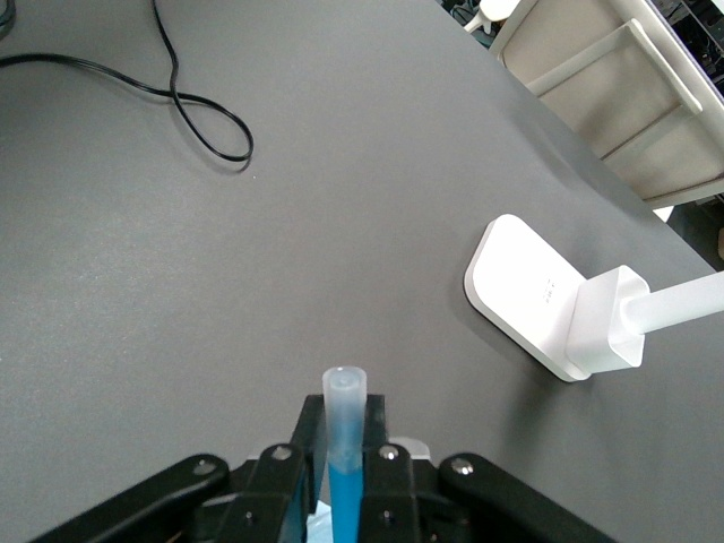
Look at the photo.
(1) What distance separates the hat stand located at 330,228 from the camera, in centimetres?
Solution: I can't find the hat stand in this picture.
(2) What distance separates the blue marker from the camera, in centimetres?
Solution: 14.7 cm.
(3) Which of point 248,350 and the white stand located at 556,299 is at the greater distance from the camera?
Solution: The white stand located at 556,299.
